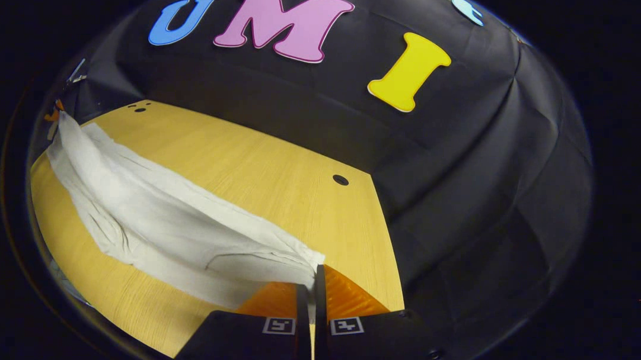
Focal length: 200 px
Which one is deeper in the image, the surface at <246, 139> or the surface at <319, 149>? Tell me briefly. The surface at <319, 149>.
What depth does the camera see the surface at <393, 107> at? Tell me briefly. That's 0.543 m.
Need depth of the surface at <331, 173> from the camera. Tell me briefly. Approximately 0.624 m.
Could you estimate how much farther the surface at <414, 178> is from the camera than the surface at <460, 138>? Tell me briefly. About 0.151 m.
Is the surface at <378, 209> more than 1 m from where the picture was taken? True or false? false
